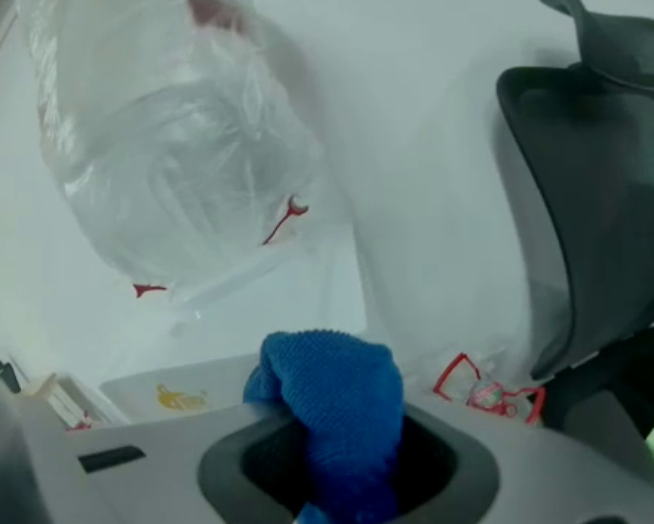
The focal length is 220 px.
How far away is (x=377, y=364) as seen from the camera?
73 millimetres

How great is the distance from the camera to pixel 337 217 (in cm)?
35.6

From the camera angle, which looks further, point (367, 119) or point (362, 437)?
point (367, 119)

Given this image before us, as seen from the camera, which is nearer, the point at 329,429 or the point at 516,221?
the point at 329,429

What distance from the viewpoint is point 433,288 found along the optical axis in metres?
0.388

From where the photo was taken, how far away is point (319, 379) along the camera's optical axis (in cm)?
7.0

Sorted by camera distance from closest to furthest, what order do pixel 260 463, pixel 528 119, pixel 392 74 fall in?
1. pixel 260 463
2. pixel 528 119
3. pixel 392 74

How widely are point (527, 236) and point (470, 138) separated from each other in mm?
220

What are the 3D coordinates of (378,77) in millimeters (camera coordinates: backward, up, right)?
(-278, 273, 69)

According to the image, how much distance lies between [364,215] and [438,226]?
12.8 cm

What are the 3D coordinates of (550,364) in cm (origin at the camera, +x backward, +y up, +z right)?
(-26.7, -18.1, 40.4)

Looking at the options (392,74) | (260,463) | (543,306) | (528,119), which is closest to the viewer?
(260,463)

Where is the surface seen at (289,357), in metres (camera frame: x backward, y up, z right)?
(-0.077, -0.034, -0.014)

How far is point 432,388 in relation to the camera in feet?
1.534

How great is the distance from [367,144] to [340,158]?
4.5 cm

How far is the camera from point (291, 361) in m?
0.076

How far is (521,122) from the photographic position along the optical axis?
8.20 inches

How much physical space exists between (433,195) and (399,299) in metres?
0.193

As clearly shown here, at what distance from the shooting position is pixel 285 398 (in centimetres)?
7.3

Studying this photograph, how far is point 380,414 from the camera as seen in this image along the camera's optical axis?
2.52 inches

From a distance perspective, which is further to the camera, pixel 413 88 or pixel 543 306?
pixel 543 306

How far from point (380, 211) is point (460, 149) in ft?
0.541

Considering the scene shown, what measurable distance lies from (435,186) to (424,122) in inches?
3.95
